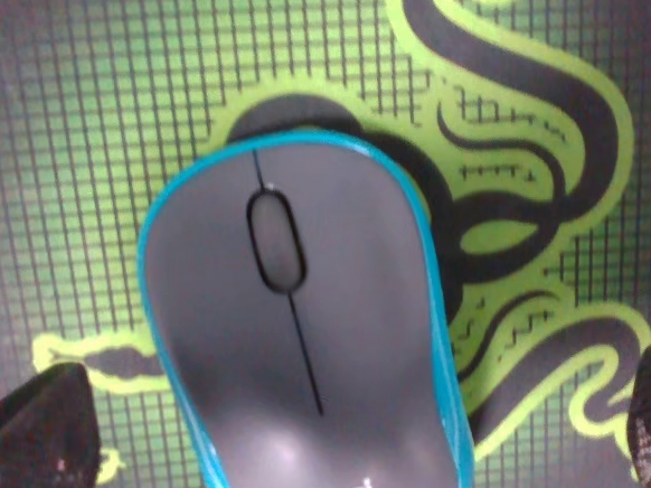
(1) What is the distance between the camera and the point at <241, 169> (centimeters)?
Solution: Approx. 13 centimeters
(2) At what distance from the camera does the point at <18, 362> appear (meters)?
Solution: Approx. 0.16 meters
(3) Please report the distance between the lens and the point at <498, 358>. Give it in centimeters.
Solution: Approx. 16 centimeters
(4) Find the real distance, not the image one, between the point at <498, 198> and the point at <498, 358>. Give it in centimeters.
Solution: Approx. 4 centimeters
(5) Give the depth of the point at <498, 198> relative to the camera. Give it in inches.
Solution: Approx. 6 inches
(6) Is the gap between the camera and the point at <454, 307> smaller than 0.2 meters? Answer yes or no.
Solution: Yes
